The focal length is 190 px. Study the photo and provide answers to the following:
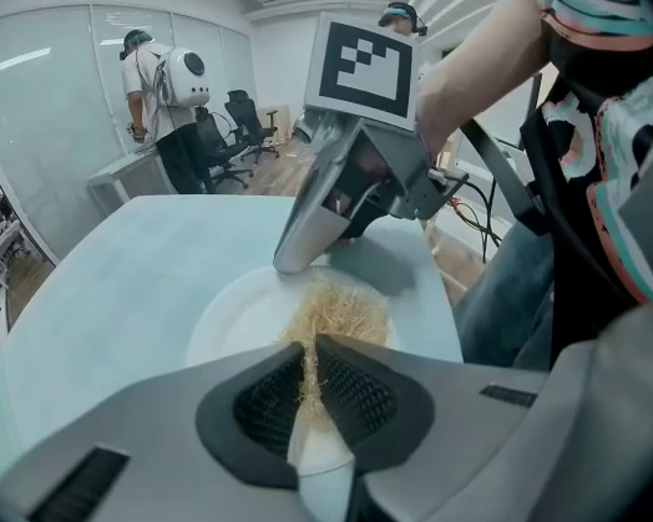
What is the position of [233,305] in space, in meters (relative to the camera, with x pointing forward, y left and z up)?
(0.148, 0.078, -0.040)

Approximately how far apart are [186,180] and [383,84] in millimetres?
1381

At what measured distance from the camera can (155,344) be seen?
116 millimetres

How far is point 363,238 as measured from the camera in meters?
0.217

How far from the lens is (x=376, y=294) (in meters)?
0.157

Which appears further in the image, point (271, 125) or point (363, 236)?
point (271, 125)

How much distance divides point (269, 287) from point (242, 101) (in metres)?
2.722

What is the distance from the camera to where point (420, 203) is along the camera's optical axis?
14.2cm

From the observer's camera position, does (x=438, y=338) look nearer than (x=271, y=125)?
Yes

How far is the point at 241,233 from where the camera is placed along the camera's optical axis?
0.217 metres

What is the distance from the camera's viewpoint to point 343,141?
97 millimetres

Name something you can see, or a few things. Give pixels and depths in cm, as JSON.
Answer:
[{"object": "plate", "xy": [237, 315], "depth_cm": 14.4}]

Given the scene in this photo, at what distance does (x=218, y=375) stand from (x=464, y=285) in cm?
146.1

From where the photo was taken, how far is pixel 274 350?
0.097 meters

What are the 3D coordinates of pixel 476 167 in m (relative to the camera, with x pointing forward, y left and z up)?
(0.677, -0.689, 0.402)

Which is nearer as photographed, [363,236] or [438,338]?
[438,338]

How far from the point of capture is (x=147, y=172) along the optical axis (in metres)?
1.202

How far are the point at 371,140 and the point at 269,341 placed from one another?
0.499 ft
